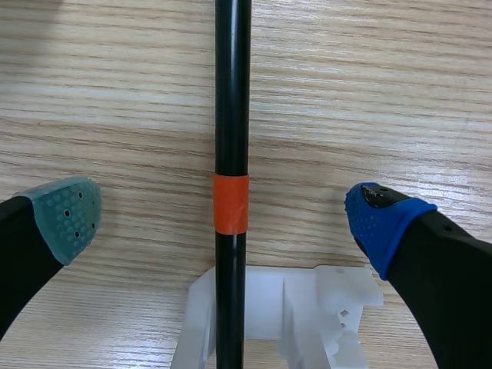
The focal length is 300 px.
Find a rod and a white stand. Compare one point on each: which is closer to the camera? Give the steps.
Rod: at (232, 115), depth ~ 8.5 cm
White stand: at (307, 308), depth ~ 12.0 cm
Comparison: 8.5 < 12.0
Closer to the camera: rod
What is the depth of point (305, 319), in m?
0.113
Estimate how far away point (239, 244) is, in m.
0.095
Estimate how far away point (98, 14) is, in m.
0.111
